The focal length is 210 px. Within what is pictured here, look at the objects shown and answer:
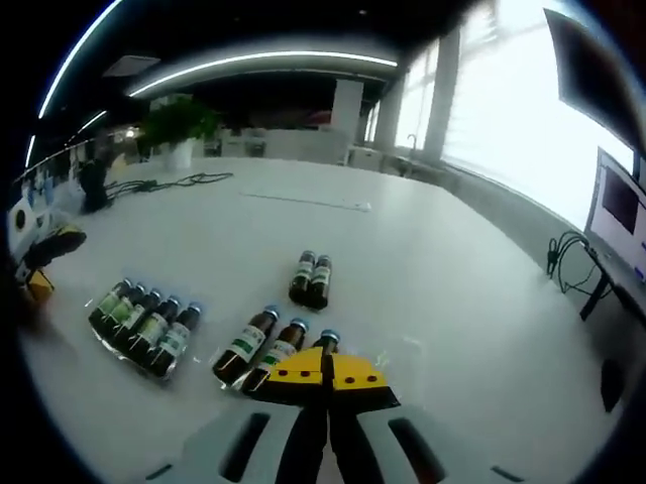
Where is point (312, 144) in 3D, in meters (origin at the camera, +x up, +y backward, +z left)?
(0.773, -1.459, 0.155)

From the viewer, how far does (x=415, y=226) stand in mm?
401

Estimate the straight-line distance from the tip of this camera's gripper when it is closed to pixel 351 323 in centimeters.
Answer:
4.9

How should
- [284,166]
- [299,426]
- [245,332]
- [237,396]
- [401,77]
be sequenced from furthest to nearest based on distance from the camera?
[401,77]
[284,166]
[245,332]
[237,396]
[299,426]

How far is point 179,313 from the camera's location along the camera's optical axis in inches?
5.31

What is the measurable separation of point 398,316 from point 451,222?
384mm

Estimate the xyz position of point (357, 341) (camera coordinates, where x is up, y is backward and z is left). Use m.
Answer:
(-0.075, -0.159, -0.020)

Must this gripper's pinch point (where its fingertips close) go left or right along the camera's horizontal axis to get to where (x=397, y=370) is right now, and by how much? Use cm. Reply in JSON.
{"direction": "right", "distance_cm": 3.7}

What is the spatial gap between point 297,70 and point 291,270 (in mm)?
4854

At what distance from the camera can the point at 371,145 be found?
4.41m

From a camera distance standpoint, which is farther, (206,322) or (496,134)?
(496,134)

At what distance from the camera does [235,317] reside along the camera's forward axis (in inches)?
6.33

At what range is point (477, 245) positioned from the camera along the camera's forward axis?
37.1cm

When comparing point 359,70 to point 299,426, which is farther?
point 359,70

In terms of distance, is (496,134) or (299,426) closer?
(299,426)

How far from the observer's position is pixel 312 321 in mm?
172

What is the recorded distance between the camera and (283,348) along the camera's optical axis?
12.3 centimetres

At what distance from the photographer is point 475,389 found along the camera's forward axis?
0.375ft

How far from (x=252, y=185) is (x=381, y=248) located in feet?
1.27

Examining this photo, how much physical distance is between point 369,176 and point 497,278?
2.111ft

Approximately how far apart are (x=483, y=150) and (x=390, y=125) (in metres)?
2.99

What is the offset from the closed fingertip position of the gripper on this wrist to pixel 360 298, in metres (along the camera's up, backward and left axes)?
(0.005, -0.076, -0.016)

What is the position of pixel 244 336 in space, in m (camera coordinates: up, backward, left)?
(-0.059, -0.124, 0.059)

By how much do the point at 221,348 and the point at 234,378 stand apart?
0.124ft

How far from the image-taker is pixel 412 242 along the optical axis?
333 millimetres

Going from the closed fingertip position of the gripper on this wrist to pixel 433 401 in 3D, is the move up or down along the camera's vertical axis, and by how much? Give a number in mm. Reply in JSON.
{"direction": "down", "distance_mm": 55}

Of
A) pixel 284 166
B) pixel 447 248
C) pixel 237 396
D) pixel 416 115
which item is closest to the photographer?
pixel 237 396
